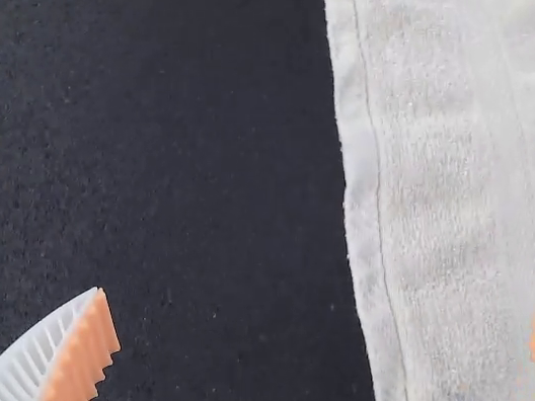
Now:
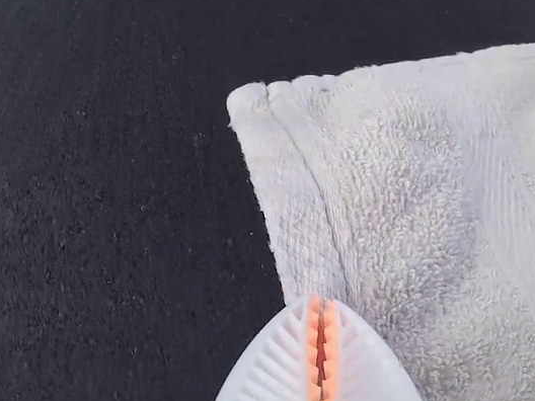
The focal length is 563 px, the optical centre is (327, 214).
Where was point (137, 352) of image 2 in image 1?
[242, 156]
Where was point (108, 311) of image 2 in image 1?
[226, 124]
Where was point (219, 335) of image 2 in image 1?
[308, 151]
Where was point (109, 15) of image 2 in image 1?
out of view
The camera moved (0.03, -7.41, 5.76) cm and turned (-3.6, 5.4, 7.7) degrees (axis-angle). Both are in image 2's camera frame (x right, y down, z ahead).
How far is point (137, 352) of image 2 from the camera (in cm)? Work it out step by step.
Match in image 1: (242, 156)
Lens distortion: too large to triangulate
Depth by eye ≈ 16.0 cm
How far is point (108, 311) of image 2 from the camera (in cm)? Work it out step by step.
Match in image 1: (226, 124)
Lens distortion: too large to triangulate
Depth by eye ≈ 16.1 cm
